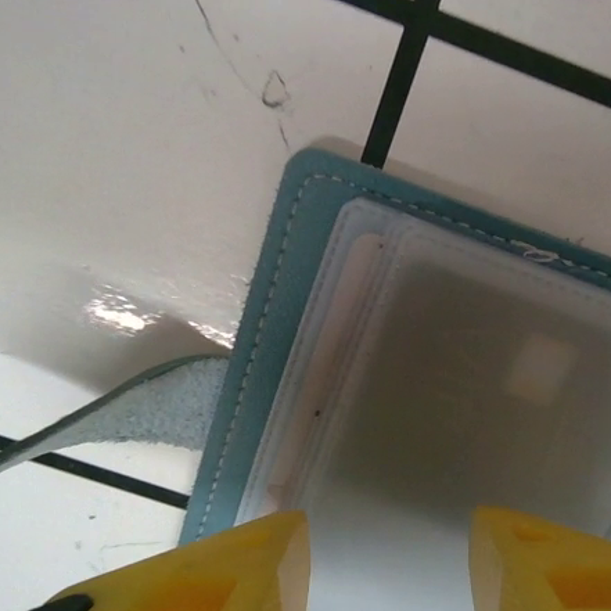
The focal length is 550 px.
How far is the fingertip position from the pale card at (541, 367)?
=> roughly 3.9 centimetres
How far is the fingertip position from the wallet at (259, 347)?
=> roughly 4.1 centimetres
